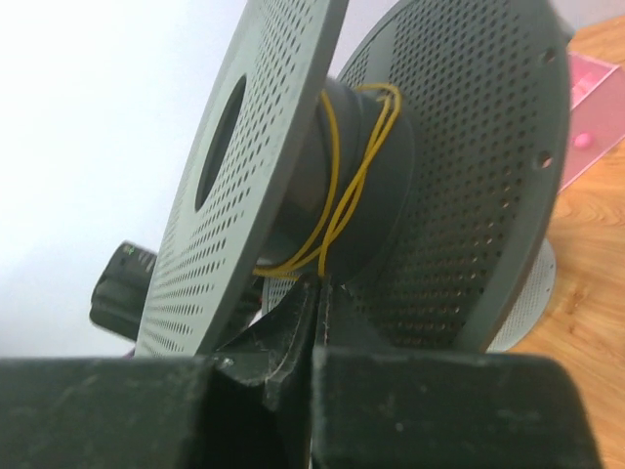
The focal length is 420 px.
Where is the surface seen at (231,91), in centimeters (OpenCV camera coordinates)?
(-3.2, -5.7, 16.8)

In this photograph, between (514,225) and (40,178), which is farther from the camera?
(40,178)

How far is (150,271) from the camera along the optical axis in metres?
0.334

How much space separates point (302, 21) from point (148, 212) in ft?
2.128

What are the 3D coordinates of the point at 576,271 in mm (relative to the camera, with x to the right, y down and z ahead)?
(278, 39, 424)

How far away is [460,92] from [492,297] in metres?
0.067

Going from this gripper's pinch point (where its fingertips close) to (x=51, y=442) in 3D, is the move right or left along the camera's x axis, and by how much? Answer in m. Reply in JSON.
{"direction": "left", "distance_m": 0.021}

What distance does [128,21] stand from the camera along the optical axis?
61.4cm

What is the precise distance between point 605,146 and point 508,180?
0.486 meters

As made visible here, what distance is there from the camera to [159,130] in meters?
0.655

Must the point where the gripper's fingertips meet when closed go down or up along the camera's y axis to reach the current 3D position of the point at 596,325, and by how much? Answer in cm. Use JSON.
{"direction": "down", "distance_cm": 6.8}

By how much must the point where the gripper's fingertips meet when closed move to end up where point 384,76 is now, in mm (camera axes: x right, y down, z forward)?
(30, -86, 31)

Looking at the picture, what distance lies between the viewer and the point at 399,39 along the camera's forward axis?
0.177m

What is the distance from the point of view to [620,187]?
1.425ft

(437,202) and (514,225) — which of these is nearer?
(514,225)

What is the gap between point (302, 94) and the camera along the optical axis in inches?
2.83

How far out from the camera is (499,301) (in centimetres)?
9.6

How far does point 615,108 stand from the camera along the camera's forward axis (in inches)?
17.73

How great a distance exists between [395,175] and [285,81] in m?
0.066

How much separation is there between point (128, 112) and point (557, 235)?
0.617 meters

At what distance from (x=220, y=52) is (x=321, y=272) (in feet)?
1.934

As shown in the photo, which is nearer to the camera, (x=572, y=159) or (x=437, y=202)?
(x=437, y=202)

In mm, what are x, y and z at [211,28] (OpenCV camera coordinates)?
(-151, -308, 632)

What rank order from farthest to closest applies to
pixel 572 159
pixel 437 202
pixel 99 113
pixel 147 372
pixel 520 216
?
1. pixel 99 113
2. pixel 572 159
3. pixel 437 202
4. pixel 520 216
5. pixel 147 372

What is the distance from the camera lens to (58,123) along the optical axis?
63.4cm

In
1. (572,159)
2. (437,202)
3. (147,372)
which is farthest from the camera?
(572,159)

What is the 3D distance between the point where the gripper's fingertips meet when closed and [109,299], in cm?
23.9
